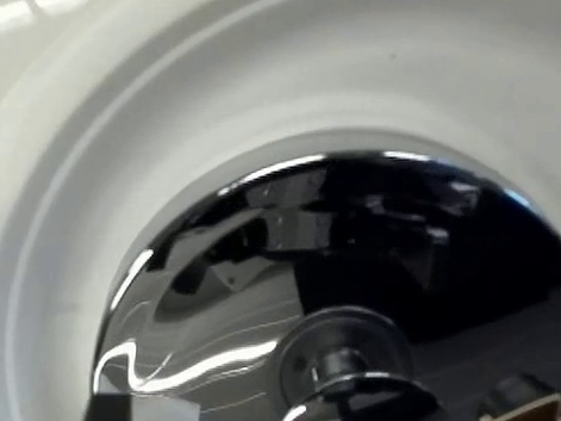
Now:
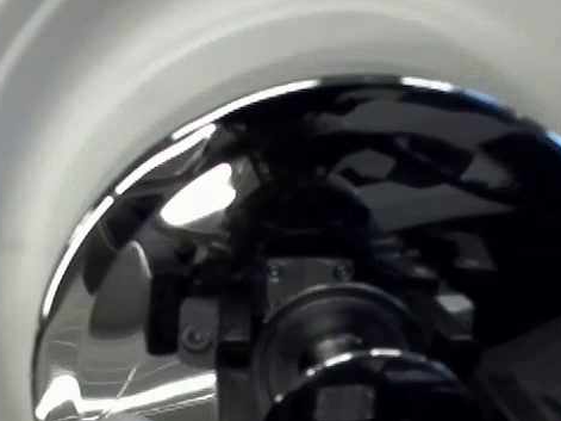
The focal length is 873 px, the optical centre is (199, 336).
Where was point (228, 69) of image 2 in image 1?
[253, 159]
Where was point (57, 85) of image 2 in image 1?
[107, 180]
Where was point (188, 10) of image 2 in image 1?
[218, 113]
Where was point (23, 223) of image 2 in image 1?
[78, 292]
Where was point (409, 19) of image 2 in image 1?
[409, 114]
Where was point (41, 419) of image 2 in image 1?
out of view
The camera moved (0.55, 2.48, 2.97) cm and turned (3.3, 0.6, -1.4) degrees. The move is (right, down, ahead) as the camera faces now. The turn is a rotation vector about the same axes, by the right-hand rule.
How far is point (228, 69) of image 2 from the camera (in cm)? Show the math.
Match in image 1: (253, 159)
Lens distortion: small
With the camera's turn undone = (253, 159) rotated by (-3.3, -0.6, 1.4) degrees = (247, 212)
Parallax in y = 212 − 69 = 143 px
Pixels from centre = 212 − 336 = -124 px
Depth = (focal length × move down − pixels from centre × move ahead) / parallax = (873 × 2.48 − (-124) × 2.97) / 143 = (2165.04 − (-368.28)) / 143 = 2533.32 / 143 = 17.7 cm
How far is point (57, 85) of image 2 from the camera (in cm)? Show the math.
Match in image 1: (107, 180)
Lens distortion: small
With the camera's turn undone = (107, 180) rotated by (-3.3, -0.6, 1.4) degrees = (102, 229)
Parallax in y = 229 − 85 = 144 px
Pixels from centre = 229 − 336 = -107 px
Depth = (focal length × move down − pixels from centre × move ahead) / parallax = (873 × 2.48 − (-107) × 2.97) / 144 = (2165.04 − (-317.79)) / 144 = 2482.83 / 144 = 17.2 cm
